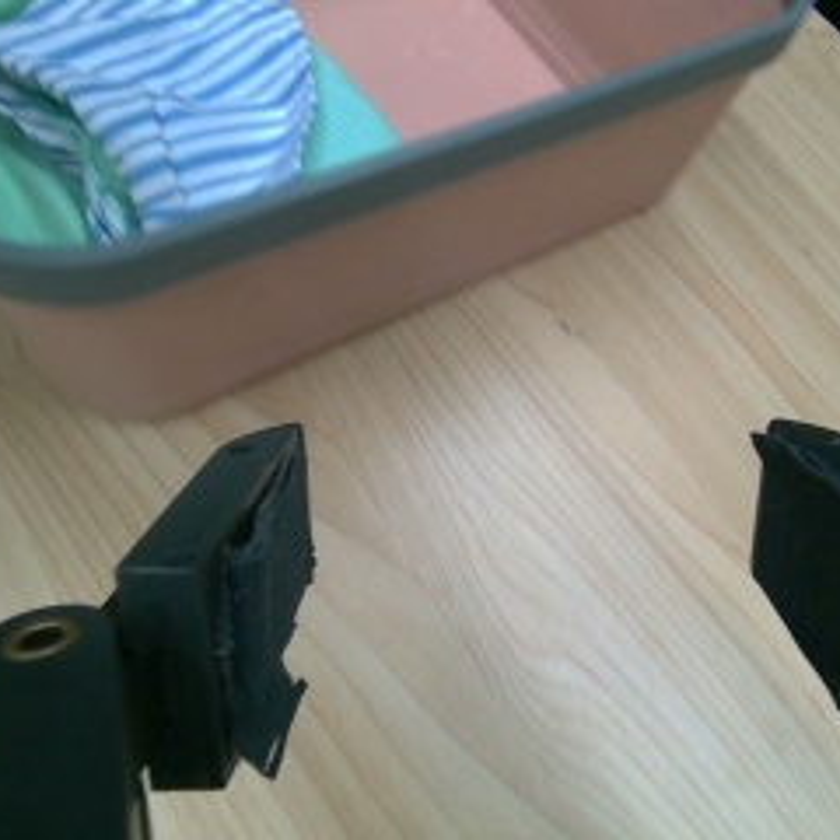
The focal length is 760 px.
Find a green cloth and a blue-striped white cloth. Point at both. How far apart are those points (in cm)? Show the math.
Green cloth: at (22, 201), depth ≈ 24.4 cm
Blue-striped white cloth: at (155, 89), depth ≈ 24.8 cm
Difference across the image ≈ 5.6 cm
Depth difference = 24.8 - 24.4 = 0.4 cm
Straight-line distance = sqrt(difference across the image^2 + depth difference^2) = sqrt(5.6^2 + 0.4^2) = 5.6 cm
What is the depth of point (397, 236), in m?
0.21
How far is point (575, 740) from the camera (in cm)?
21.3
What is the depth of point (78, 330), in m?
0.17
